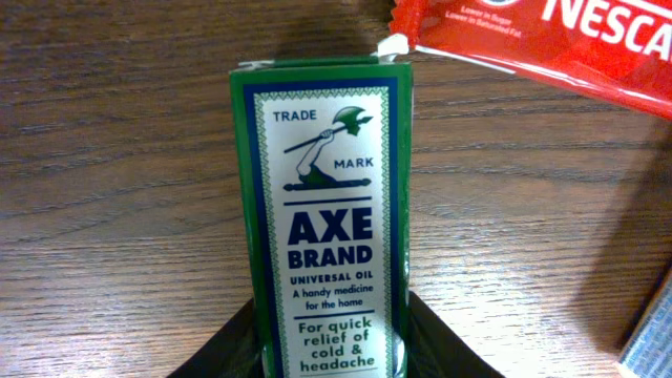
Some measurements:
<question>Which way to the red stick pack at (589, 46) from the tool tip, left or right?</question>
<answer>right</answer>
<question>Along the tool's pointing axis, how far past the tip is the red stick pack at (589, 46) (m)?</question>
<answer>0.014 meters</answer>
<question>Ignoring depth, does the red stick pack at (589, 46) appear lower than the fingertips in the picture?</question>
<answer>no</answer>
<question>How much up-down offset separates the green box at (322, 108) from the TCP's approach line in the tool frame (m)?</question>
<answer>up 0.058 meters</answer>
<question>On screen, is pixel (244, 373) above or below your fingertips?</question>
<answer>below</answer>
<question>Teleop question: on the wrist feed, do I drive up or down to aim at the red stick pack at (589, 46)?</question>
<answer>up</answer>
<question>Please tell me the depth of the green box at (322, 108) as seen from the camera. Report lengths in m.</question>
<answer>0.061 meters</answer>
